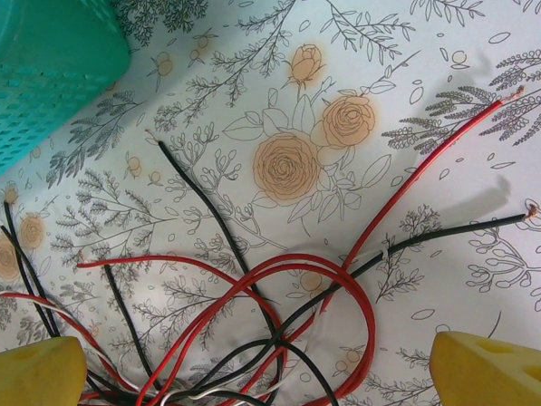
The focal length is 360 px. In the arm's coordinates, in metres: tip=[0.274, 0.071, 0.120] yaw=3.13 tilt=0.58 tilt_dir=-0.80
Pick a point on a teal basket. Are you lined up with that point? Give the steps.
Teal basket: at (38, 58)
Where the gripper would land: (336, 276)
Offset right in the image ≈ -0.123 m
Offset up in the image ≈ 0.109 m
Image right, in the arm's axes = (cos(yaw), sin(yaw)) = (cos(3.13), sin(3.13)) = (-1.000, 0.012)
Image up, in the arm's axes = (-sin(yaw), cos(yaw)) = (-0.012, -1.000)
Move = offset right × image right + offset up × image up = -0.123 × (-1.000, 0.012) + 0.109 × (-0.012, -1.000) = (0.122, -0.110) m
Target = tip + move = (0.274, 0.071) + (0.122, -0.110) = (0.396, -0.039) m
Distance to move = √(0.122² + (-0.110)²) = 0.164 m
Lined up (within 0.02 m)? 0.164 ≥ 0.02, so no
